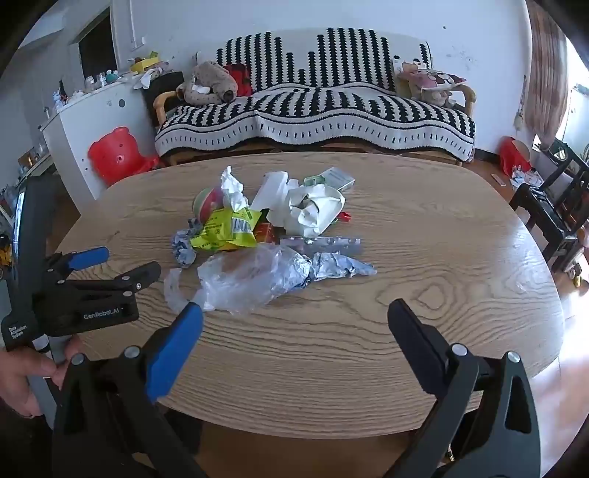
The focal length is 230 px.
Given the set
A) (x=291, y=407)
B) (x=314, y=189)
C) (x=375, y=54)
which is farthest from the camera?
(x=375, y=54)

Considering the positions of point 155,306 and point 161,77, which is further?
point 161,77

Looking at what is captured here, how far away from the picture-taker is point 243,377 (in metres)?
0.19

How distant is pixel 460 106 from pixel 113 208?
1526 mm

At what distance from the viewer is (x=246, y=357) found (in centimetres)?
20.9

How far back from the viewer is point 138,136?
1.26 m

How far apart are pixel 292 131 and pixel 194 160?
22.79 inches

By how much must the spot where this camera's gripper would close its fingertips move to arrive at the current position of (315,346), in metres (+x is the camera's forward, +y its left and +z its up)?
(0.084, -0.020, -0.072)

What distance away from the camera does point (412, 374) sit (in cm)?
17.7

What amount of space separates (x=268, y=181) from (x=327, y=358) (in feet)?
0.90

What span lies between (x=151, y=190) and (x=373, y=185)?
0.52 meters

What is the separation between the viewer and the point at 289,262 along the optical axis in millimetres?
225

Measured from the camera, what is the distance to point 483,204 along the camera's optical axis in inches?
13.73

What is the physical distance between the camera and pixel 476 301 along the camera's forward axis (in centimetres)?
21.7

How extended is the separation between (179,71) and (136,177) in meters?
1.36

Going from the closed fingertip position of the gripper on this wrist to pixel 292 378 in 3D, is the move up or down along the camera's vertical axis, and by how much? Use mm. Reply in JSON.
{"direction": "down", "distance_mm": 98}

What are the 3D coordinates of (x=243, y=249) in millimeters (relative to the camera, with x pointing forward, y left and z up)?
(253, 59, -10)

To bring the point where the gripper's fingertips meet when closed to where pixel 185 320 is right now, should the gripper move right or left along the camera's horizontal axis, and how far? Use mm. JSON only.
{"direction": "left", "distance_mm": 50}

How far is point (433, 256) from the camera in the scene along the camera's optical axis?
0.906ft

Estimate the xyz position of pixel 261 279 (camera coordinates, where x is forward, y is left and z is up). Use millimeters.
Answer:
(224, 33, -39)

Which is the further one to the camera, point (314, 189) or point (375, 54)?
point (375, 54)

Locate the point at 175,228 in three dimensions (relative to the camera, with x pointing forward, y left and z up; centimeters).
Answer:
(36.6, 21.5, 2.3)

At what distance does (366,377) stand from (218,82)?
1.45 m

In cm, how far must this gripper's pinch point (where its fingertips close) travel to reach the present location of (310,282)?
14.1

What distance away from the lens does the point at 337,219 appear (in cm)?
34.3

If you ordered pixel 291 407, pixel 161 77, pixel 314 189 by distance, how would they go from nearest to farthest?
pixel 291 407 → pixel 314 189 → pixel 161 77

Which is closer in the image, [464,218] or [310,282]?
[310,282]
